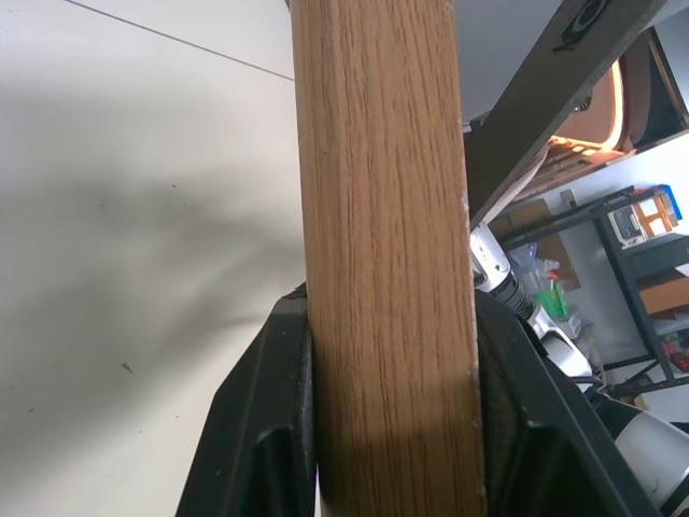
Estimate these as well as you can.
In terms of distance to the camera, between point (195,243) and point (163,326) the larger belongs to point (195,243).
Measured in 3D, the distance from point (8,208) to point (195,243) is 10 centimetres.
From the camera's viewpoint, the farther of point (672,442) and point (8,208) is point (672,442).
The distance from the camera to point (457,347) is 7 centimetres.
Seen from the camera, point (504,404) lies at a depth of 6 centimetres.
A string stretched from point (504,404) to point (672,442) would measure 33 centimetres.
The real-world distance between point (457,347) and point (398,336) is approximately 1 centimetre.
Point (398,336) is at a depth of 7 centimetres.
